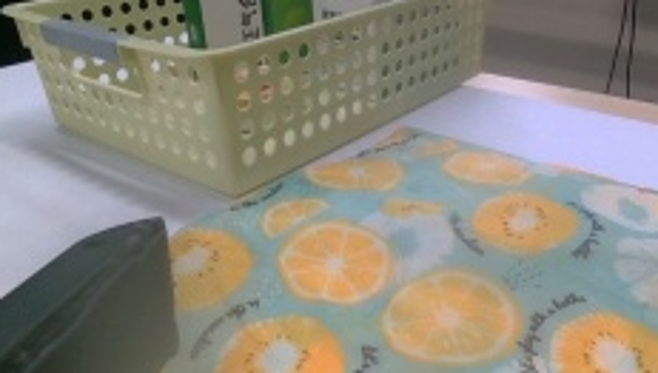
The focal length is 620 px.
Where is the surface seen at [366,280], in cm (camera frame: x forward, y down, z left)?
(25.5, 3.9, -1.6)

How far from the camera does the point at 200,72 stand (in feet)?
1.004

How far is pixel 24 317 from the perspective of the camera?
69 millimetres

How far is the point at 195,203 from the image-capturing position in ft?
1.114

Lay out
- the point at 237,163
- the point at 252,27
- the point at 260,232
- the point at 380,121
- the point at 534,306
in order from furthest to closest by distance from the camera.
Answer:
the point at 252,27, the point at 380,121, the point at 237,163, the point at 260,232, the point at 534,306

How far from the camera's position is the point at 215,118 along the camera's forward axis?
0.317 meters

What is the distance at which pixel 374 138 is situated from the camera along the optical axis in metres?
0.408

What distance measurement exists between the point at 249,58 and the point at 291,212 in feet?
0.264

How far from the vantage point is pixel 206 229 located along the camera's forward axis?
0.284 metres

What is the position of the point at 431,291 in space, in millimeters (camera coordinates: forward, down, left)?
(246, 43, -42)

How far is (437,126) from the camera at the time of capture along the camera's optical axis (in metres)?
0.421

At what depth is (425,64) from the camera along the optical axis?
443mm

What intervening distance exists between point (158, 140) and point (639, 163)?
0.916ft

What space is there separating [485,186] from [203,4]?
0.268 m

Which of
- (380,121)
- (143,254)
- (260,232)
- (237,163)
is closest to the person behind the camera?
(143,254)

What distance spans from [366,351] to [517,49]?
1.510 metres

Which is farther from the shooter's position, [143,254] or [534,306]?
[534,306]

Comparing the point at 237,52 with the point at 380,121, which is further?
the point at 380,121

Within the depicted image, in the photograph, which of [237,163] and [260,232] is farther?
[237,163]

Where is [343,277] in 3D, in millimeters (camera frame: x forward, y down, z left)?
(257, 38, -7)

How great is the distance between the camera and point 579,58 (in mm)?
1496

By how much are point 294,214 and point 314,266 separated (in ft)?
0.117

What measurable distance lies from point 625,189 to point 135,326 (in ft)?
0.906
